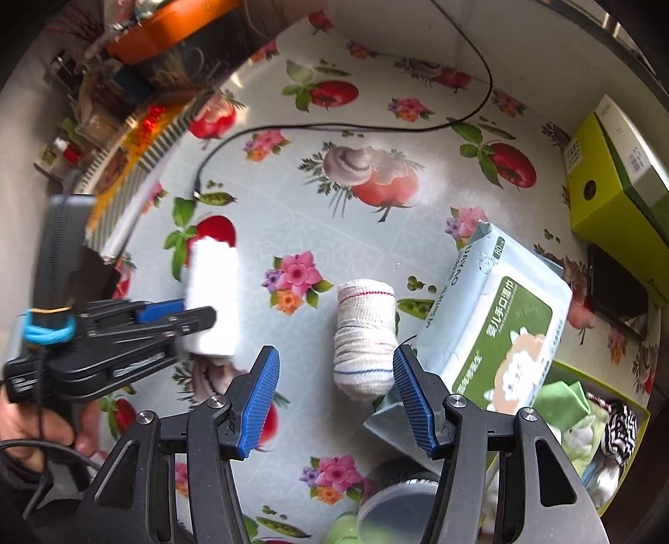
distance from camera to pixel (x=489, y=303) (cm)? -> approx. 13.3cm
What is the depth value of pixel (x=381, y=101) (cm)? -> approx. 26.4cm
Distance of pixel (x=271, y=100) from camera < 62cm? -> yes
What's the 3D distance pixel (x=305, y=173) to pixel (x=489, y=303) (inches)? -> approx. 8.2in
